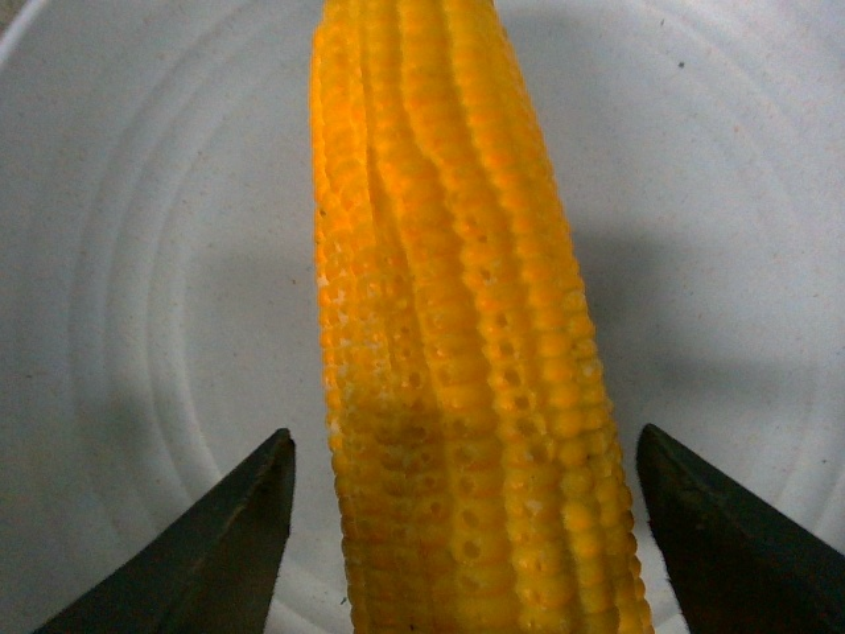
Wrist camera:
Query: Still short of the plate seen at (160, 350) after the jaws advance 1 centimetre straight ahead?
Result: Yes.
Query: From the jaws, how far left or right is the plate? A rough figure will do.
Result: Left: 7 centimetres.
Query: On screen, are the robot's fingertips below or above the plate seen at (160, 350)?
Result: Below.
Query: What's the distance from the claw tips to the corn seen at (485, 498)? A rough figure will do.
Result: 2 centimetres.
